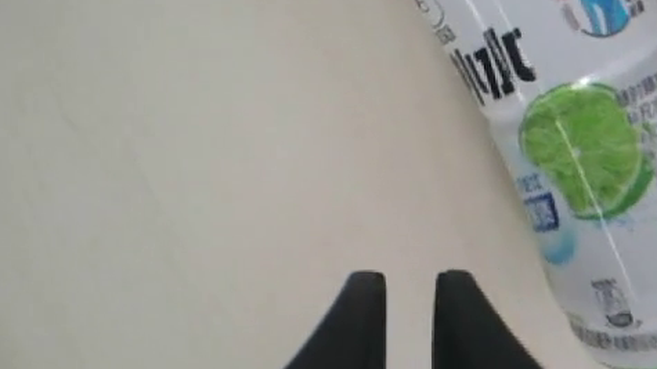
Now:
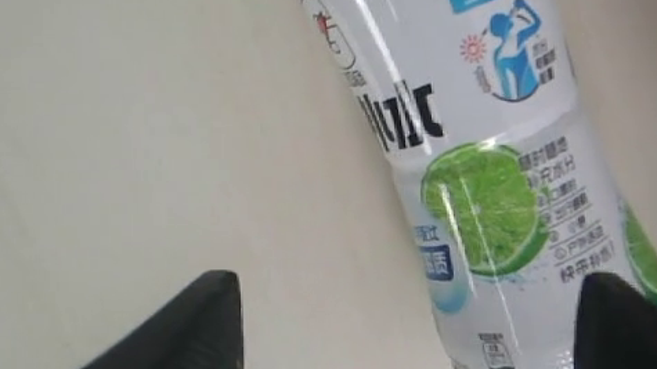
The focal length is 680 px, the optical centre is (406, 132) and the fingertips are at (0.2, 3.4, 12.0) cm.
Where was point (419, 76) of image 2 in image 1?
[506, 22]
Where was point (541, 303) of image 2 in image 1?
[653, 243]
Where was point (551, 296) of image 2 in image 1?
out of view
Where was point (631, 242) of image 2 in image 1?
out of view
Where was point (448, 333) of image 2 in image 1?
[561, 286]
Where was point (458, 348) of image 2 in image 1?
[572, 300]
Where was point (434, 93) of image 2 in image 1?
[522, 37]
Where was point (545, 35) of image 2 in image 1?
out of view
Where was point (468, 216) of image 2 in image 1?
[568, 160]
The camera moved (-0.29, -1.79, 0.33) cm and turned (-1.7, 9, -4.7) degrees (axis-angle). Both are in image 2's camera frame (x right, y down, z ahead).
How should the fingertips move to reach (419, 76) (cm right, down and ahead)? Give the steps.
Same point in image 1: (506, 22)
Lens distortion: small
Without the rotation = (506, 22) rotated by (1.7, -9, 4.7) degrees = (408, 7)
Disparity in y = 7 - 76 = -69 px
Pixels from centre = 7 - 132 = -125 px
Depth = (focal length * move down - pixels from centre * move ahead) / disparity = (680 * (-1.79) - (-125) * 0.33) / (-69) = (-1217.2 - (-41.25)) / (-69) = -1175.95 / (-69) = 17.0 cm
Right of the camera = (x - centre x) * depth / focal length = (419 - 406) * 17.0 / 680 = 0.3 cm
Down from the camera = (y - centre y) * depth / focal length = (76 - 132) * 17.0 / 680 = -1.4 cm
Offset = (right, down, depth) - fingertips = (0.3, -1.4, 17.0) - (0.2, 3.4, 12.0) = (0.1, -4.8, 5.0) cm
Is that point where the fingertips would close? no
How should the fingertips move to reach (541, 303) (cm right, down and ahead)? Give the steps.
Same point in image 1: (653, 243)
Lens distortion: small
Without the rotation = (653, 243) rotated by (1.7, -9, 4.7) degrees = (528, 233)
Disparity in y = 233 - 303 = -70 px
Pixels from centre = 233 - 132 = 101 px
Depth = (focal length * move down - pixels from centre * move ahead) / disparity = (680 * (-1.79) - 101 * 0.33) / (-70) = (-1217.2 - 33.33) / (-70) = -1250.53 / (-70) = 17.9 cm
Right of the camera = (x - centre x) * depth / focal length = (541 - 406) * 17.9 / 680 = 3.6 cm
Down from the camera = (y - centre y) * depth / focal length = (303 - 132) * 17.9 / 680 = 4.5 cm
Offset = (right, down, depth) - fingertips = (3.6, 4.5, 17.9) - (0.2, 3.4, 12.0) = (3.4, 1.1, 5.9) cm
Is that point where the fingertips would close? no
